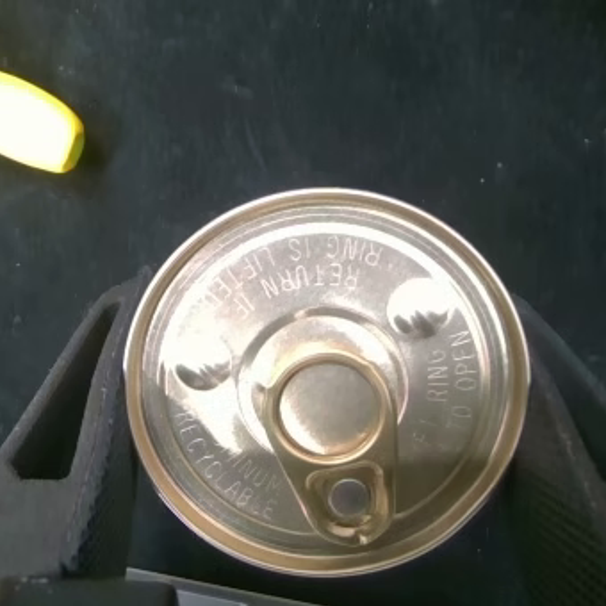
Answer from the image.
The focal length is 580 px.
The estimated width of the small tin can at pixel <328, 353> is 0.07 m.
